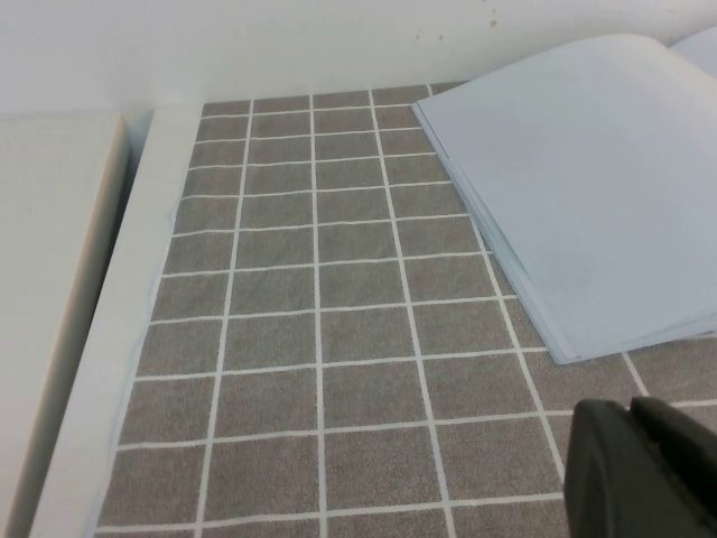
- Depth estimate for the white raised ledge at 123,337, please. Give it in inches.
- Roughly 15 inches from the viewpoint.
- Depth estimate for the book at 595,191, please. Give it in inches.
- Roughly 17 inches from the viewpoint.
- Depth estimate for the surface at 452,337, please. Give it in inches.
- Roughly 14 inches from the viewpoint.
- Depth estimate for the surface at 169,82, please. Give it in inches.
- Roughly 23 inches from the viewpoint.
